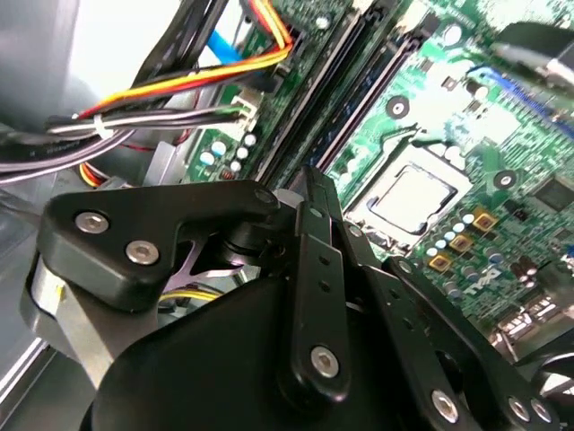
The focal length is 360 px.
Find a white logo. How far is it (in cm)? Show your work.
Pixel: (493, 273)
Edge pixels: (469, 294), (497, 269)
Apparent size = √((497 - 469)² + (294 - 269)²) = 38 px
Physical size ≈ 2.5 cm
Distance = focal length · physical size / apparent size = 360 · 2.5 / 38 = 23.7 cm
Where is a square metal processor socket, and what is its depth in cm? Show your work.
Pixel: (415, 189)
Edge pixels: (377, 230), (442, 159)
Apparent size = √((442 - 377)² + (230 - 159)²) = 96 px
Physical size ≈ 5.5 cm
Distance = focal length · physical size / apparent size = 360 · 5.5 / 96 = 20.6 cm
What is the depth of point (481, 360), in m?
0.087
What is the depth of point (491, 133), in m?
0.182
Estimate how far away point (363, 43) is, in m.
0.160
